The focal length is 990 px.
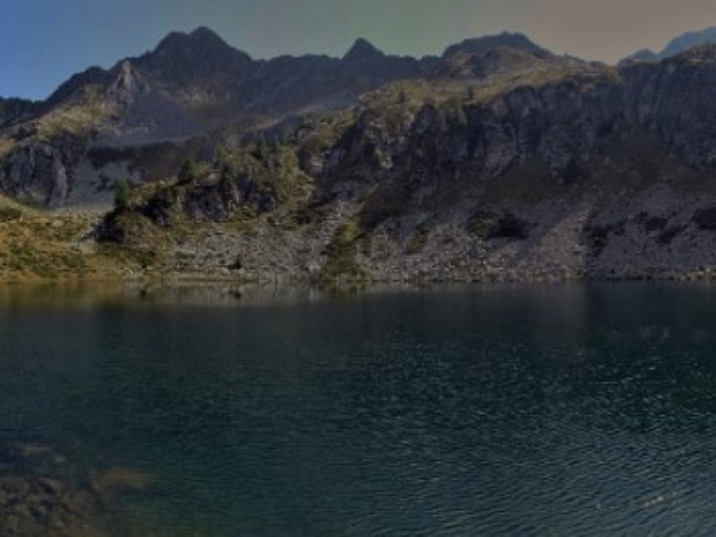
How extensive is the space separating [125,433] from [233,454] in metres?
7.98

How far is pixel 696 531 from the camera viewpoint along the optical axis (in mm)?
36943

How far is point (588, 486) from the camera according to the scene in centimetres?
4363

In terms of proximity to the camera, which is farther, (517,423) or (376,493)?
(517,423)

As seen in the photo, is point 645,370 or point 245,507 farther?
point 645,370

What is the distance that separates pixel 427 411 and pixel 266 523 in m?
24.5

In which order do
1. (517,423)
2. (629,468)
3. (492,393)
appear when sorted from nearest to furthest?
(629,468)
(517,423)
(492,393)

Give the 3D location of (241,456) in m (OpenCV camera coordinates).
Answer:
(-5.56, 9.38, 50.44)

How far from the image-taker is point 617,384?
7164cm

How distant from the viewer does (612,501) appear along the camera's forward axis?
136ft

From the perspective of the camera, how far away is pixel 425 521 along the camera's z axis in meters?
39.2

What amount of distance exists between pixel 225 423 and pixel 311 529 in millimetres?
21113

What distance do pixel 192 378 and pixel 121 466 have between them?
29.3m

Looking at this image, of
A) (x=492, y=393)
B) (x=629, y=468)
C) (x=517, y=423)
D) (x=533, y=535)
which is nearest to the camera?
(x=533, y=535)

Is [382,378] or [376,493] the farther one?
[382,378]

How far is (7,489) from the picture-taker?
43.1m

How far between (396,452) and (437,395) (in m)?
17.8

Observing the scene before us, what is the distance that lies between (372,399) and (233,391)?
10.4 m

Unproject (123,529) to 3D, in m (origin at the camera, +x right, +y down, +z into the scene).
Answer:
(-8.55, 9.73, 37.93)

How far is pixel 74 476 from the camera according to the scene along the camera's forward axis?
150 ft

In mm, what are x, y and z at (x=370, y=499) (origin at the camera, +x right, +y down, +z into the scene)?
(735, 9789, 42467)

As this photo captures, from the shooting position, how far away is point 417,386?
72.2 metres

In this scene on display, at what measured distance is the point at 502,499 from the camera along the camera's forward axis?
4202 cm
